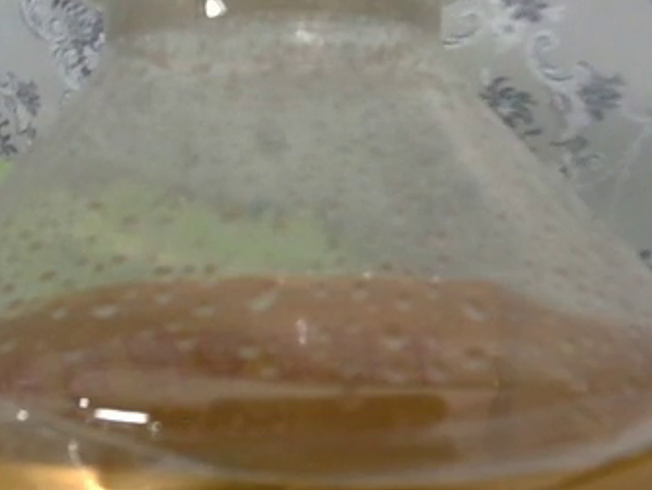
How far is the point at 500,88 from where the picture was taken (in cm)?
20.9

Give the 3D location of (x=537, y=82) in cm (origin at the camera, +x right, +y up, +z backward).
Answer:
(5.5, 4.2, -20.5)

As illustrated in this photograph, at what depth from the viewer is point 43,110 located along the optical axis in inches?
10.42

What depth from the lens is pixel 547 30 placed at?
0.197m

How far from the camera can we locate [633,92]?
199mm

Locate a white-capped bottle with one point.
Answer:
(291, 346)

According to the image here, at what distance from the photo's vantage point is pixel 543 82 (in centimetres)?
20.5

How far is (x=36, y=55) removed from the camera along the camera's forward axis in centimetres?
25.3

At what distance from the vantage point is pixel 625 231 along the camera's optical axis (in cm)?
22.1

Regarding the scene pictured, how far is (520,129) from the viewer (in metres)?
0.214

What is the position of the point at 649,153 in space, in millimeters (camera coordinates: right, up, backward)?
(84, 24, -206)
